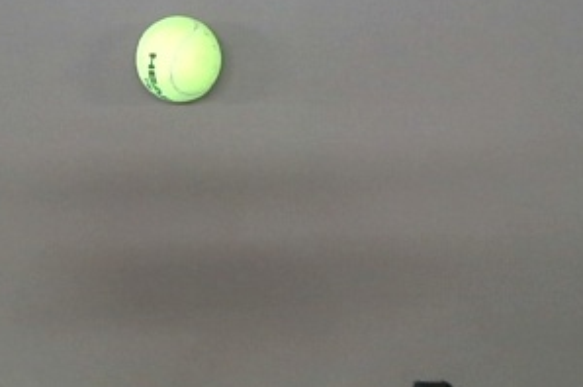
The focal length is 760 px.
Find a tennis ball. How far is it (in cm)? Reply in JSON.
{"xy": [179, 49], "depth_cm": 56.6}
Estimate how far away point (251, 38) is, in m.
0.62
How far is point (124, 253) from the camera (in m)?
0.65
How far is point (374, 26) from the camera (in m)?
0.62
